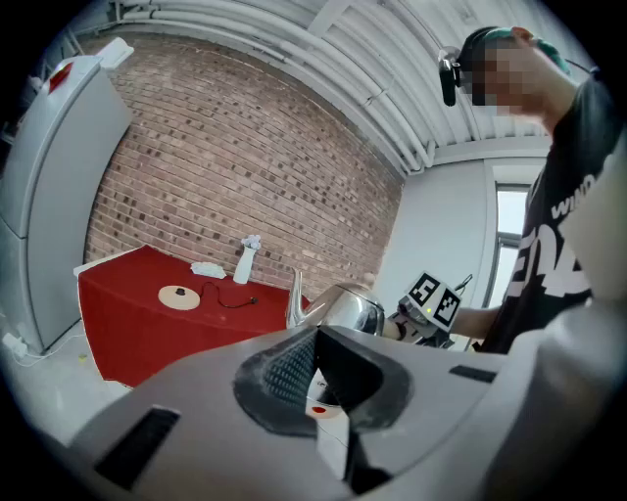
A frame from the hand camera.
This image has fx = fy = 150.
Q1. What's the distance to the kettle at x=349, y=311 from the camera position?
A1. 0.6 feet

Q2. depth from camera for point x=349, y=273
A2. 5.0 feet

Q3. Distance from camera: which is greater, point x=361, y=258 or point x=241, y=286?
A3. Point x=361, y=258

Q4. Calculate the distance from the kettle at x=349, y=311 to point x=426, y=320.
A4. 0.5 feet

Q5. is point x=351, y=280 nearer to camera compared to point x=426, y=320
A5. No

